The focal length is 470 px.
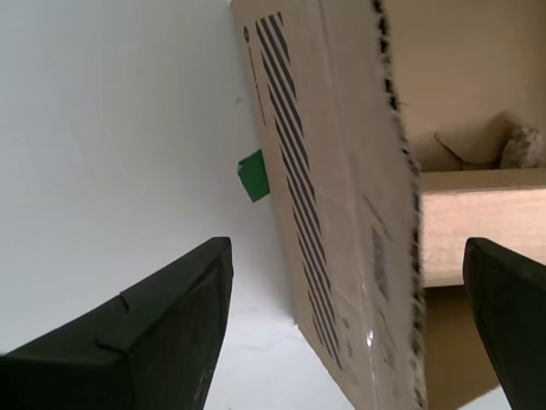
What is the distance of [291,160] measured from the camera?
0.211 metres

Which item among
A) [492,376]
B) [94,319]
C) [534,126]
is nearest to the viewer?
[94,319]

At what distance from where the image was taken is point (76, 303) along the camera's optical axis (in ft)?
0.853

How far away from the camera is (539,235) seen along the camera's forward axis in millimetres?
259

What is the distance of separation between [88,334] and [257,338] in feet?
0.811

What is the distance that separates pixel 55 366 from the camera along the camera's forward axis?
4.5 cm

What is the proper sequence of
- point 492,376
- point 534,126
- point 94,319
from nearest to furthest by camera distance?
point 94,319 → point 492,376 → point 534,126

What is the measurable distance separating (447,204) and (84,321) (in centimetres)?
21.2

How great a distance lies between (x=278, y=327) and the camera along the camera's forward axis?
303 millimetres

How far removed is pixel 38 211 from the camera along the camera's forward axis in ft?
0.792

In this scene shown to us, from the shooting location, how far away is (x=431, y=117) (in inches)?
11.46

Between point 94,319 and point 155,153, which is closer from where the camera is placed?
point 94,319

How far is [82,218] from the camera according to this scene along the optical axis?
24.8cm

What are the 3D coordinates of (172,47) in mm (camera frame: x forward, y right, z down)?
(237, -51, -79)

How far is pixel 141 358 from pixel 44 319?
0.733 ft

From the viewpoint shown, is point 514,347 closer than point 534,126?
Yes

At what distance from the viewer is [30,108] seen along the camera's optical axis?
0.227 meters

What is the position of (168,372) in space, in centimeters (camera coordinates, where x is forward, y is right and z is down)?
(7.2, -1.5, 2.5)

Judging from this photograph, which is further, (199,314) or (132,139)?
(132,139)

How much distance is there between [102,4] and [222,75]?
65mm

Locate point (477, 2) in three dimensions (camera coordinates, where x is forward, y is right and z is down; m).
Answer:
(0.279, 0.128, -0.126)

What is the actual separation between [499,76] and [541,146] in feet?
0.203

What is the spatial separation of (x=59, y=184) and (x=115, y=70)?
0.063 meters
